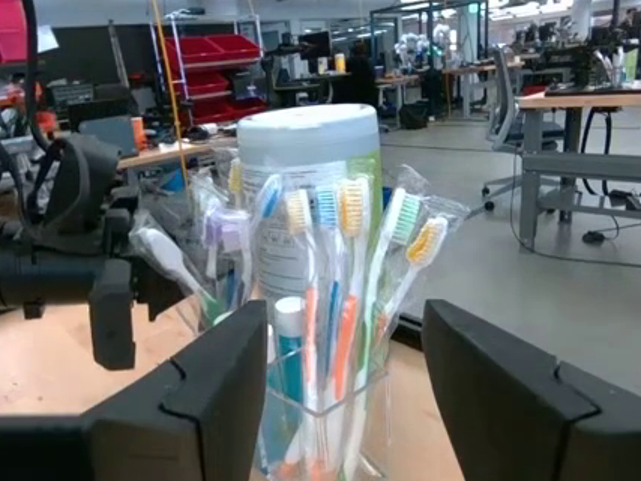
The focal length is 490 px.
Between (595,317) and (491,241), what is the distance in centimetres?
95.3

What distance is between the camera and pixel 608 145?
2875mm

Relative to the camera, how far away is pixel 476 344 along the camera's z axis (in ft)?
0.27

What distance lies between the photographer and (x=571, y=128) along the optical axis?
2.80 meters

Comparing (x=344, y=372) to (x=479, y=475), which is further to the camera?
(x=344, y=372)

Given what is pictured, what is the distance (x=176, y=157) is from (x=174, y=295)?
2.08 metres

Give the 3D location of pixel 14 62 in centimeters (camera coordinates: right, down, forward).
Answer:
(-128.0, -74.2, 193.7)

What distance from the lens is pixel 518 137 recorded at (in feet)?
10.14

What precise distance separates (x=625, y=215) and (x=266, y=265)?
2.61 meters

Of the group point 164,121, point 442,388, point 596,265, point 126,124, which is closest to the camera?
point 442,388

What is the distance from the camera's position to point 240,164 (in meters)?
0.36

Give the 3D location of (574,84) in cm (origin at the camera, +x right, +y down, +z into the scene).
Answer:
(129.9, -79.9, 252.7)

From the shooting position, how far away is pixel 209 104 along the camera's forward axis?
3878 millimetres

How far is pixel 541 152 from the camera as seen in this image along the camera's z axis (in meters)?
2.64

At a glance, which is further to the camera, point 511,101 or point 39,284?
point 511,101

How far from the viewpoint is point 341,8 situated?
5232 millimetres

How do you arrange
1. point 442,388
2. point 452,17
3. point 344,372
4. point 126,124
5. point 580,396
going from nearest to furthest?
point 580,396, point 442,388, point 344,372, point 126,124, point 452,17

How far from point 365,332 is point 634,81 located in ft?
8.85

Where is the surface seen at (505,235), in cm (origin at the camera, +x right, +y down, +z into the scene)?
(110.6, -3.2, 296.7)

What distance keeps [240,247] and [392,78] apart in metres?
5.31

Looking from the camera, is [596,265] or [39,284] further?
[596,265]

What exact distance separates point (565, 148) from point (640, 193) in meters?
0.49

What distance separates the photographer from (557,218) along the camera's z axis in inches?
121.27
